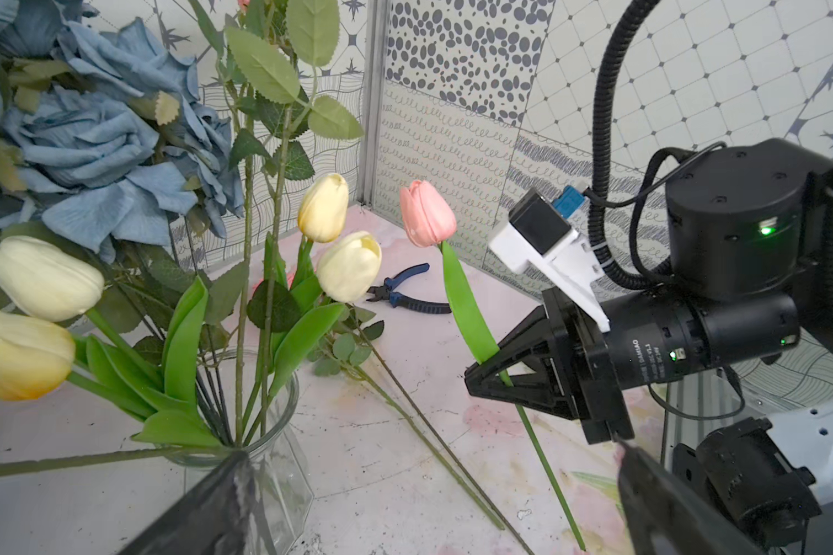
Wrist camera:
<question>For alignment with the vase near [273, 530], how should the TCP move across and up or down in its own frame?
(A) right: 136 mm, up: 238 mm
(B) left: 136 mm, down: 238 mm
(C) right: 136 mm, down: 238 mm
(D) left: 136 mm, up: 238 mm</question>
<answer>B</answer>
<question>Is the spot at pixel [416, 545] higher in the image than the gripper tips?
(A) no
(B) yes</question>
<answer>A</answer>
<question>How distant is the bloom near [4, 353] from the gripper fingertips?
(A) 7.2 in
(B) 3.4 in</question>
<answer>A</answer>
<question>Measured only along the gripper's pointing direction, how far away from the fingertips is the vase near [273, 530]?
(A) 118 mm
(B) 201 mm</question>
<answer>A</answer>
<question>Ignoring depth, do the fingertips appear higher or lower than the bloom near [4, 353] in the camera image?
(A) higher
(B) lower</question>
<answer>B</answer>
